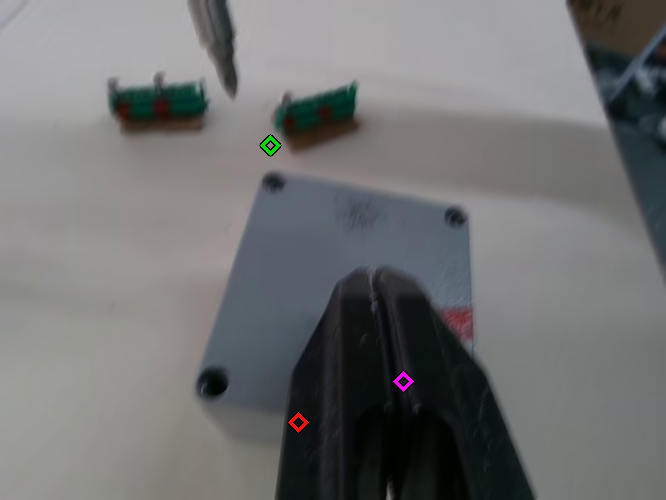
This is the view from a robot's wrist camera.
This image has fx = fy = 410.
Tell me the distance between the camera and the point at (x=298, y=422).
About 57 millimetres
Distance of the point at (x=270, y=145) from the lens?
About 215 millimetres
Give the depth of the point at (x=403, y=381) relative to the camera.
About 61 millimetres
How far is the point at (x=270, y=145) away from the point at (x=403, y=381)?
About 177 millimetres
